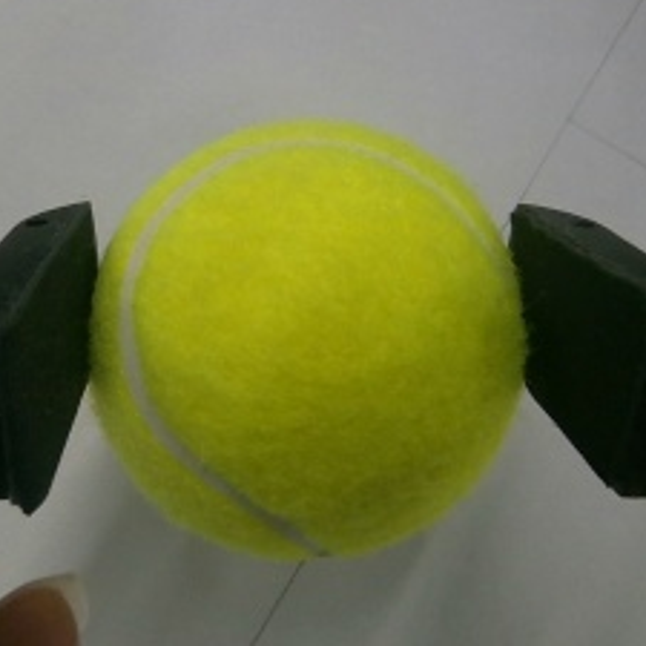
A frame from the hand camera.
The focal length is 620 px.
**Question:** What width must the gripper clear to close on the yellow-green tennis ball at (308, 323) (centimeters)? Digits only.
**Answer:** 6.8

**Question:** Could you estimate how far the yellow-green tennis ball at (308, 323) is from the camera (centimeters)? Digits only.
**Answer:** 8.4

